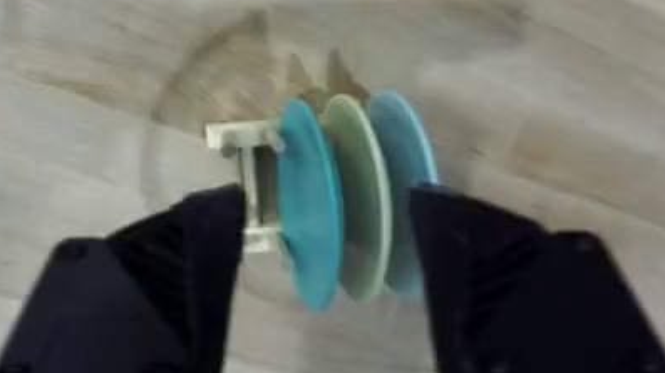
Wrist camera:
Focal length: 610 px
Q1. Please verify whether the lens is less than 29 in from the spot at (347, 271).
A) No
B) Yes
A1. B)

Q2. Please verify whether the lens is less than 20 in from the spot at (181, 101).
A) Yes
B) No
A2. A)

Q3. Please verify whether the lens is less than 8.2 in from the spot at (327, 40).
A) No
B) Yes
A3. A)

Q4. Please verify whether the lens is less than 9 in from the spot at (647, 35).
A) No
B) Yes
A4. A)

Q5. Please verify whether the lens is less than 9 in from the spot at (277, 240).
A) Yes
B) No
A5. B)

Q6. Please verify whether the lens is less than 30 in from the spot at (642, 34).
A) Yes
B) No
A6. A)

